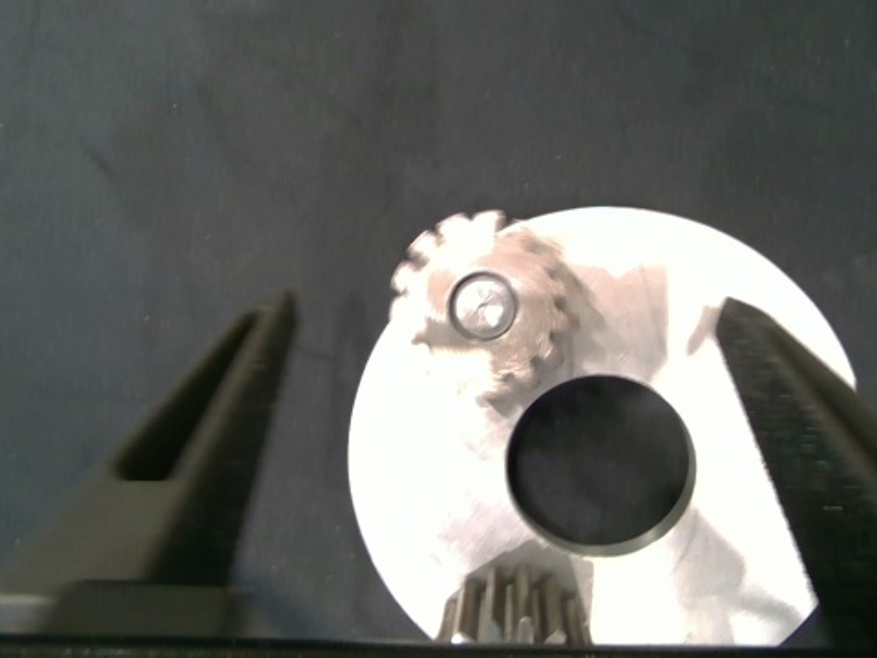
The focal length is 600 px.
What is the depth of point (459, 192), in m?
0.163
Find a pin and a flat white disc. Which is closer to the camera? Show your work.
Pin: at (481, 306), depth ~ 14.1 cm
Flat white disc: at (419, 494), depth ~ 16.4 cm
Depths: 14.1 < 16.4
Closer: pin
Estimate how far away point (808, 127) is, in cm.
15.4
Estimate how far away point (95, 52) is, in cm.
16.8
